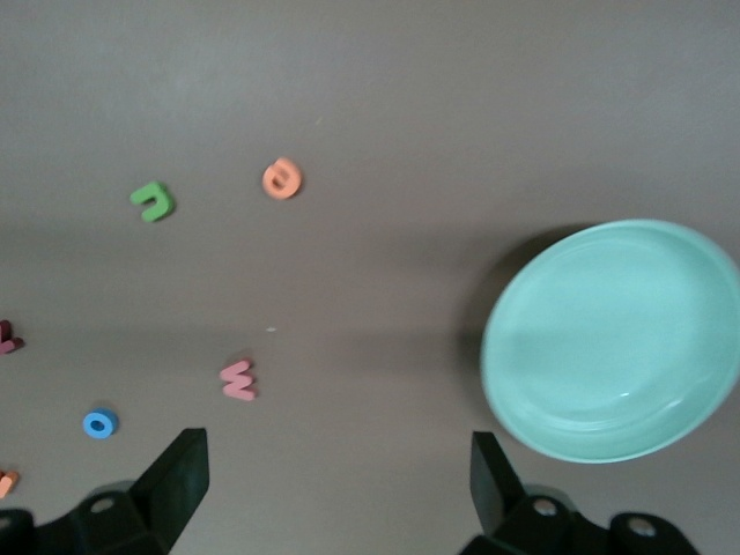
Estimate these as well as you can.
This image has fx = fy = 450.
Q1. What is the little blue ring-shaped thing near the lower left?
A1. It looks like a small toy letter O or a number zero.

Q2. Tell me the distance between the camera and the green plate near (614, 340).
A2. 0.355 m.

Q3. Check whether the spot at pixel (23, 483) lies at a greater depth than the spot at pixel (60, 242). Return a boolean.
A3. true

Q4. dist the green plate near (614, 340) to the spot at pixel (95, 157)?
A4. Best guess: 0.419 m.

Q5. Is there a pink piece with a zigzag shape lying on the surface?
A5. Yes, a pink zigzag piece is lying on the surface.

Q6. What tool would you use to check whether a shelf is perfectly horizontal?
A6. A spirit level

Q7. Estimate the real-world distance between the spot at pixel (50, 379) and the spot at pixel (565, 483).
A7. The distance is about 0.455 m.

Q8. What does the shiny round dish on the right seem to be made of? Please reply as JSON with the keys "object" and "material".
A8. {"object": "dish", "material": "plastic"}

